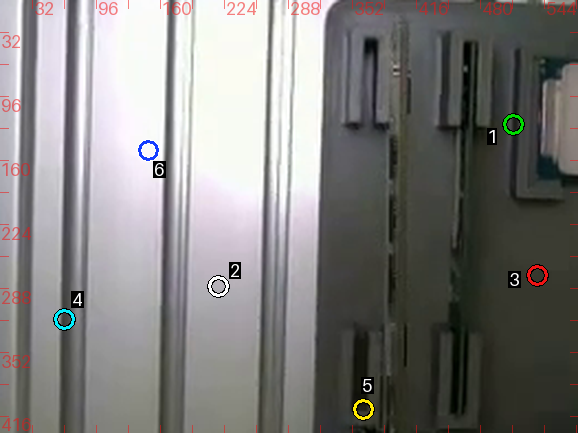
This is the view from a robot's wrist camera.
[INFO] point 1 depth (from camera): 32 cm
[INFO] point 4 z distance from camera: 34 cm
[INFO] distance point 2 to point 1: 13 cm
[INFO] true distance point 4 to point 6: 7 cm
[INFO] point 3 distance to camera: 33 cm
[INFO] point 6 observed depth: 34 cm
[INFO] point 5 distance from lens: 32 cm
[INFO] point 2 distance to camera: 34 cm
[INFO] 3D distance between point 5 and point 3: 8 cm
